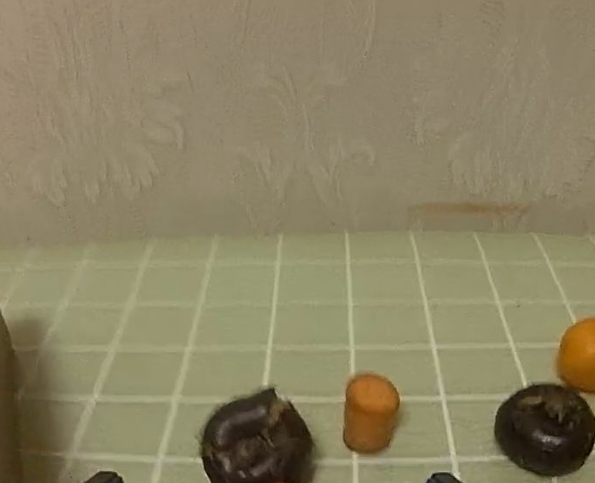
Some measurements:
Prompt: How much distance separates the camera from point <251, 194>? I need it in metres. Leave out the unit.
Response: 0.389

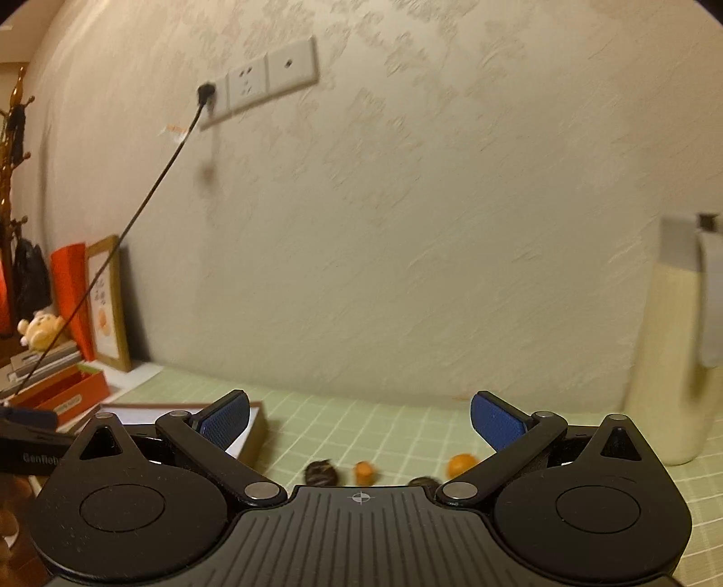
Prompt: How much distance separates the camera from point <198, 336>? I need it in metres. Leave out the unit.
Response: 0.642

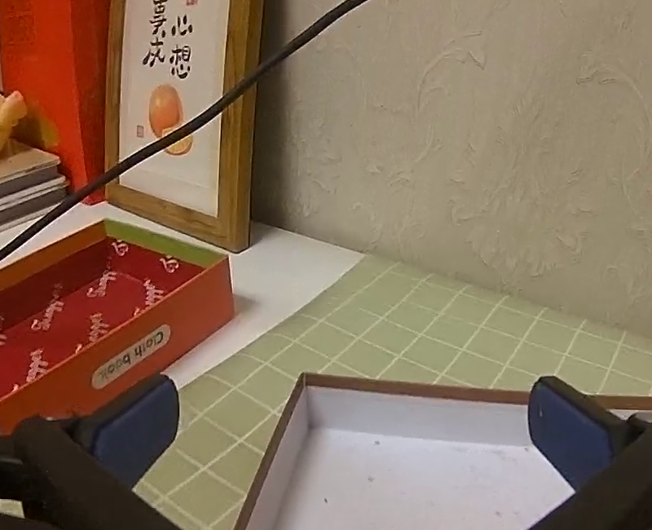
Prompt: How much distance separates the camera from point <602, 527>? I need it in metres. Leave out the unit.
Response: 0.065

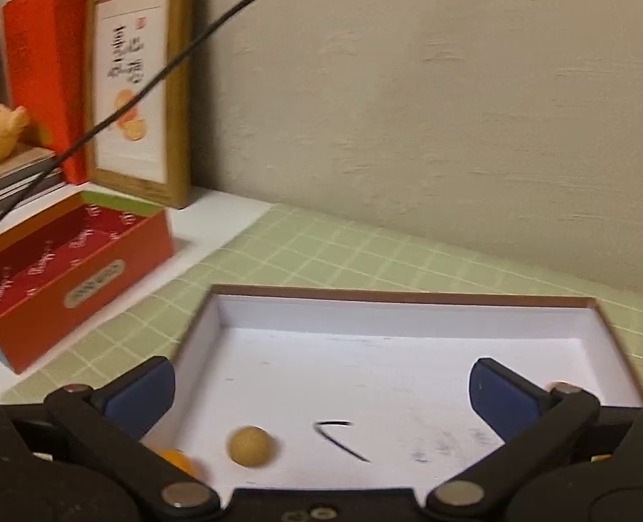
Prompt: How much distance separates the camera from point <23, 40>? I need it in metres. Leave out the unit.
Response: 0.624

